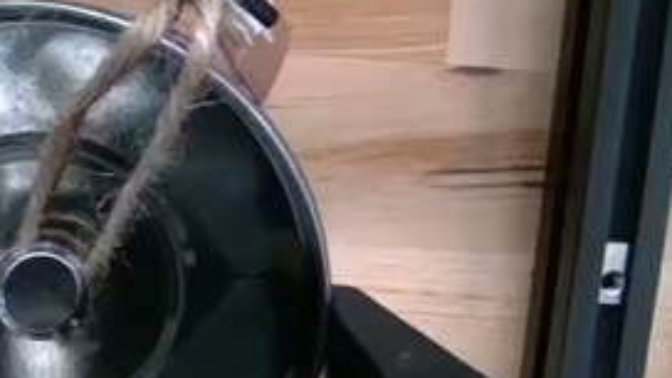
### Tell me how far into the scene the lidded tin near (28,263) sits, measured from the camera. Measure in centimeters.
Roughly 10.5 centimeters from the viewpoint.

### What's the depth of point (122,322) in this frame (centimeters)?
About 11.4 centimeters from the camera.

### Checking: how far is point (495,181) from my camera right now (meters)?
Somewhere near 0.186 meters.

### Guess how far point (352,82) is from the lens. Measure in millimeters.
Around 173 millimeters.

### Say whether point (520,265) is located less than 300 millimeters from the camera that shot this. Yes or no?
yes

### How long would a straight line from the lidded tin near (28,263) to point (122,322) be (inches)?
They're about 0.7 inches apart.

